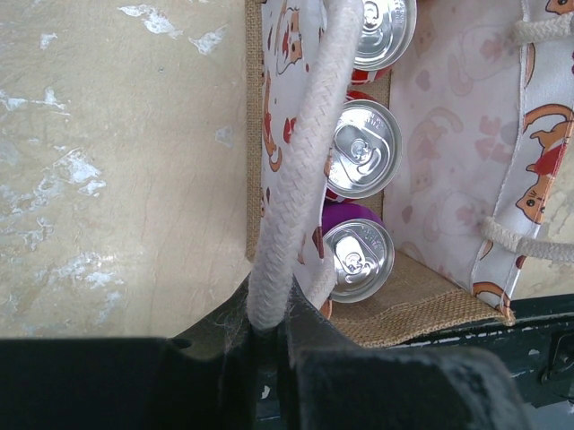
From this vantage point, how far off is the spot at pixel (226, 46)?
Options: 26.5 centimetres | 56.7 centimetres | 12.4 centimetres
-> 26.5 centimetres
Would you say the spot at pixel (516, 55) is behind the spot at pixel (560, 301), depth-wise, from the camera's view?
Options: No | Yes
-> No
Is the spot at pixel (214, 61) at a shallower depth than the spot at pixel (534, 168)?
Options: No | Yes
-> No
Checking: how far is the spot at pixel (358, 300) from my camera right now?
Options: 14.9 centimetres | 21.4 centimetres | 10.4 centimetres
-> 21.4 centimetres
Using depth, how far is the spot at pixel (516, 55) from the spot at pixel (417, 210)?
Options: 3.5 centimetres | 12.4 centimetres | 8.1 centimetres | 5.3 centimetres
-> 12.4 centimetres
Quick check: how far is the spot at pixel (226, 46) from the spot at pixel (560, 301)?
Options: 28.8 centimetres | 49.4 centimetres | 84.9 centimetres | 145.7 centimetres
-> 49.4 centimetres
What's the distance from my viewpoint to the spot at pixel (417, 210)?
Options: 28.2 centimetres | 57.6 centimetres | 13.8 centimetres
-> 28.2 centimetres
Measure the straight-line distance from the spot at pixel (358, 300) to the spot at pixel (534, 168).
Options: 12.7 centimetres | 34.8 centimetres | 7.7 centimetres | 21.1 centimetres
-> 12.7 centimetres
